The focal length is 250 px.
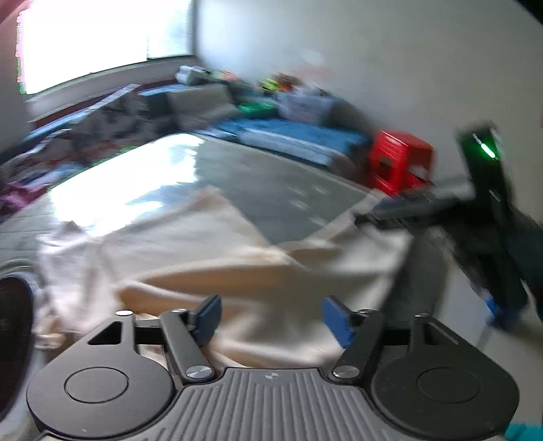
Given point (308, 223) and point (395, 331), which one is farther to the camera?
point (308, 223)

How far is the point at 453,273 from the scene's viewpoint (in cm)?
24.8

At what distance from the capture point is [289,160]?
0.460 metres

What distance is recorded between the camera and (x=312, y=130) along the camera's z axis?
168.4 cm

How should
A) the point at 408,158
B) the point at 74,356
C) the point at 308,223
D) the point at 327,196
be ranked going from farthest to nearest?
the point at 408,158 > the point at 327,196 > the point at 308,223 > the point at 74,356

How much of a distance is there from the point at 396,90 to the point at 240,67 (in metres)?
1.701

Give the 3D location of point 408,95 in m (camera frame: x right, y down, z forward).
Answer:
(1.043, -1.099, 1.516)

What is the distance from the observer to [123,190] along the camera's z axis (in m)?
0.373

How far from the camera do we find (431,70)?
127.6 cm

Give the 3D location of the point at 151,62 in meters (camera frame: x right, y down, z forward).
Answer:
(-1.330, -1.920, 2.038)

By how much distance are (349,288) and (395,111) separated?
6.539 feet

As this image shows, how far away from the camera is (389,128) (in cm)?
176.7

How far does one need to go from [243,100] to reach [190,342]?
250.6 cm

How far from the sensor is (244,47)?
7.051 feet

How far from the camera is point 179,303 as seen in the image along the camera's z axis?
19.9 cm

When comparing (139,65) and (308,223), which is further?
(139,65)

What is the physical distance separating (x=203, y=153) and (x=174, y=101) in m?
1.785

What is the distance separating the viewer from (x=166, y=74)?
7.344ft

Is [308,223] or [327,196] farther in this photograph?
[327,196]

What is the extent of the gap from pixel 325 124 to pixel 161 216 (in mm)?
1866

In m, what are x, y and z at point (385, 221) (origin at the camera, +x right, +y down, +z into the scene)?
(0.114, -0.017, 0.240)

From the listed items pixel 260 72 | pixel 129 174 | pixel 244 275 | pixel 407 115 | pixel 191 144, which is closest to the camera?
pixel 244 275

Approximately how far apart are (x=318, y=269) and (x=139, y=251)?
0.634 feet
